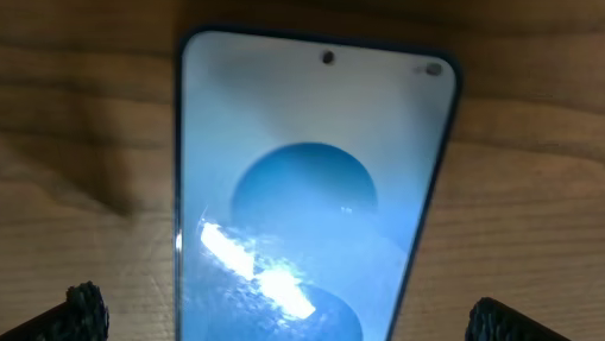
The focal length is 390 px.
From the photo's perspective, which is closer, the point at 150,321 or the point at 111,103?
the point at 111,103

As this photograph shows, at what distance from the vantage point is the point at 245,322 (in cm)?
12.4

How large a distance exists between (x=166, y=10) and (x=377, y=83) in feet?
0.19

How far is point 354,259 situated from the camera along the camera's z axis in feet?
0.40

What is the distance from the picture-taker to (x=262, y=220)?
0.366 feet

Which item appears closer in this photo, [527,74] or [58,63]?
[58,63]

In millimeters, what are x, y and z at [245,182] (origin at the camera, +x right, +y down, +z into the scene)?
(-16, 3, 107)

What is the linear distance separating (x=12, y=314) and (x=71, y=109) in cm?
7.4

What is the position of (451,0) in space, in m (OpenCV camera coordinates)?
(0.040, -0.045, 0.106)

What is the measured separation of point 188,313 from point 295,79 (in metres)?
0.08

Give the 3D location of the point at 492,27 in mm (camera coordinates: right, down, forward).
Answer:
(53, -39, 110)

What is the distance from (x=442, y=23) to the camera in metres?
0.11

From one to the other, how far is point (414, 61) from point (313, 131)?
0.106 feet

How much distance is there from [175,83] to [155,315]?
79 millimetres

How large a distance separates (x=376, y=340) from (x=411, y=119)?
0.08 metres

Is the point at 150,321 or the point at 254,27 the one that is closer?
the point at 254,27

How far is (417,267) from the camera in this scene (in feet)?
0.45

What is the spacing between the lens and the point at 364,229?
118 mm

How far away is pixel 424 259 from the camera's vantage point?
0.447 feet

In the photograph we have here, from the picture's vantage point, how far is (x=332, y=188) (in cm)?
11.1

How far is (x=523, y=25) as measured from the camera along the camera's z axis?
0.11 meters
